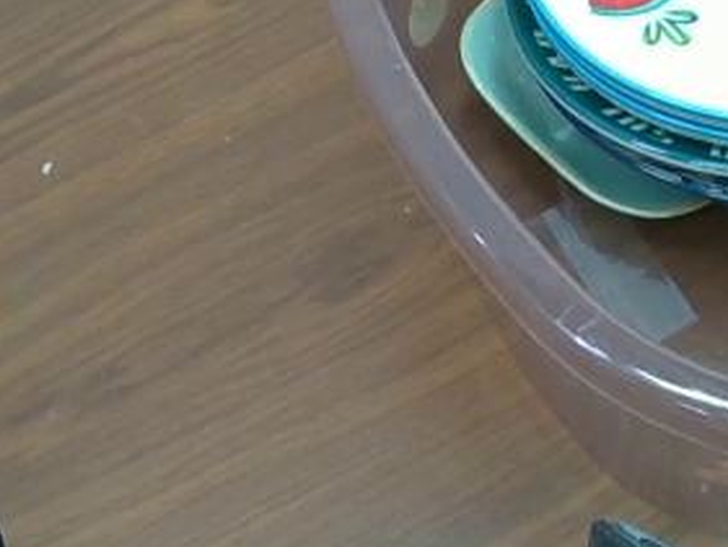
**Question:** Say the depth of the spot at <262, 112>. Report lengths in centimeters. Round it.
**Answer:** 47 centimetres.

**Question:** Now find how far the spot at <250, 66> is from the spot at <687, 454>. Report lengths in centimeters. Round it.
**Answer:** 27 centimetres.

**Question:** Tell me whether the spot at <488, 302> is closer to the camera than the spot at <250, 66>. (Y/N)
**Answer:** Y.

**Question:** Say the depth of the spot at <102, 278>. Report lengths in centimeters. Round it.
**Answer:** 44 centimetres.

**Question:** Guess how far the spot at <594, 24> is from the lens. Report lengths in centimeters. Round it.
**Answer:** 38 centimetres.

